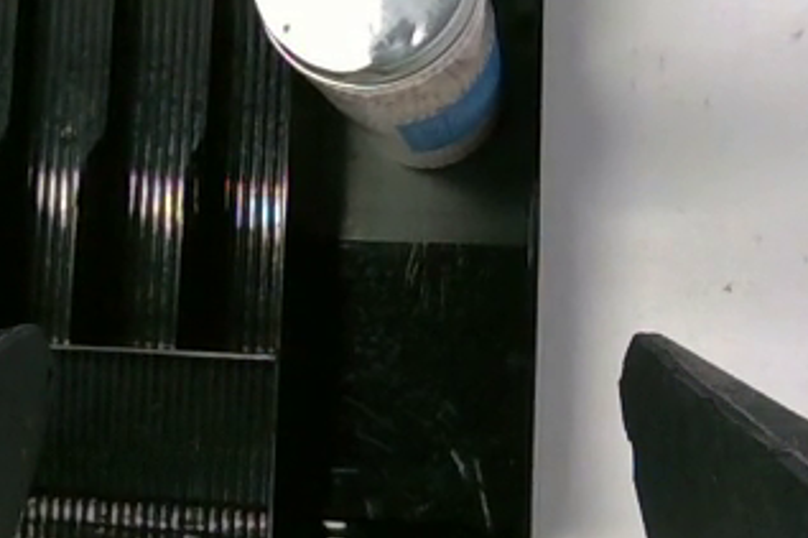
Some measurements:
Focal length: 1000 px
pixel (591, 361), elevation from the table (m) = 0.000
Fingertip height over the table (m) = 0.242
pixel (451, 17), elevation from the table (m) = 0.152
